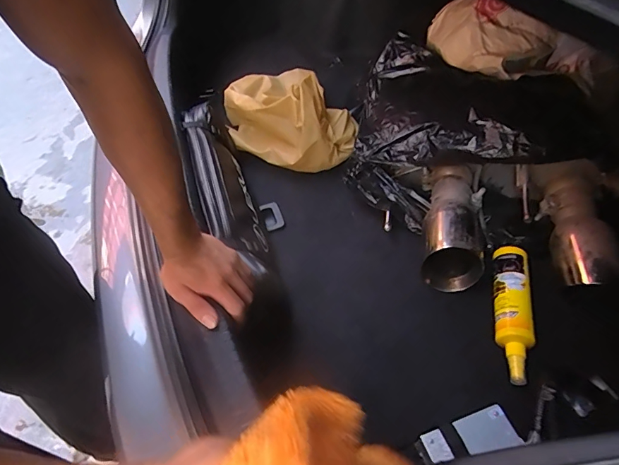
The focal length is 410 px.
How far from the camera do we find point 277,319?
646 mm

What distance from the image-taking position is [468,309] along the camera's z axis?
0.719m

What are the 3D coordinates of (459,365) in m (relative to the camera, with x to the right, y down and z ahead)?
(0.246, 0.217, 0.682)

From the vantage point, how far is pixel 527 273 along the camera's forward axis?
2.259 feet

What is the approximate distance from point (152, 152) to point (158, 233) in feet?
0.372

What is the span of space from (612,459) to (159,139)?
0.413m

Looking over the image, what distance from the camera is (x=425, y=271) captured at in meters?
0.710

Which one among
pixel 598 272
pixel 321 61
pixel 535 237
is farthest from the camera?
pixel 321 61

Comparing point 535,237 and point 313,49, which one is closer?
point 535,237

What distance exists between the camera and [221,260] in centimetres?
53.5

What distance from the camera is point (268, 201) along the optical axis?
2.868ft

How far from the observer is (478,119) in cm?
75.7

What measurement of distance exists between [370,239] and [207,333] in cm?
40.7

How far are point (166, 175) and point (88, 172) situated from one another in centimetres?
148.4

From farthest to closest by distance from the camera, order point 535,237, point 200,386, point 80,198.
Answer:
point 80,198 → point 535,237 → point 200,386

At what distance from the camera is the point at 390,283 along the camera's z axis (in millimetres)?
777

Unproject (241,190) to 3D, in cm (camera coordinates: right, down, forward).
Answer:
(-12.8, -7.9, 78.0)

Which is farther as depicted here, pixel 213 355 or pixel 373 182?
pixel 373 182

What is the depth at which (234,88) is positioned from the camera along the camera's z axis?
36.03 inches

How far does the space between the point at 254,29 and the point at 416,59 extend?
46.4 centimetres

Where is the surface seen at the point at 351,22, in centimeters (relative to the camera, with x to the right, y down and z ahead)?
(11.2, -55.6, 110.4)

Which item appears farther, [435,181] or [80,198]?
[80,198]

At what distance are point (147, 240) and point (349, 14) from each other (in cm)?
84.0
